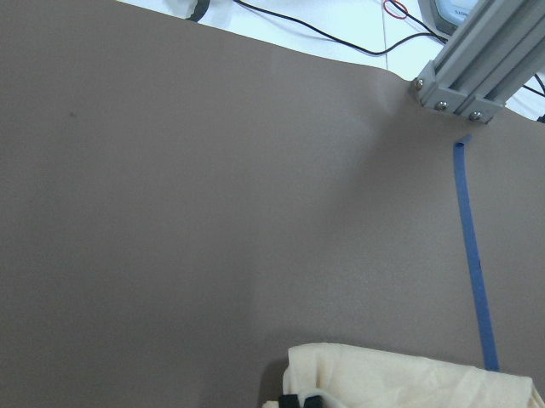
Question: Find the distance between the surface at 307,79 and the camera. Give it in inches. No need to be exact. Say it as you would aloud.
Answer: twelve inches

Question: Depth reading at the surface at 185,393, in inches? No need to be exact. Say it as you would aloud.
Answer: eight inches

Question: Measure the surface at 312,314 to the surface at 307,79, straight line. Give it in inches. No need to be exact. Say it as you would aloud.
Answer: seven inches

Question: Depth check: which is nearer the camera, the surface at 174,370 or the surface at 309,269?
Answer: the surface at 174,370

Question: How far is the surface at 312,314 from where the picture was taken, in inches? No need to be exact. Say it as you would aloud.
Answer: nine inches

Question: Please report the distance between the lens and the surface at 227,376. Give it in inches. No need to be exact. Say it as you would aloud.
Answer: eight inches

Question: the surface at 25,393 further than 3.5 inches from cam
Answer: yep

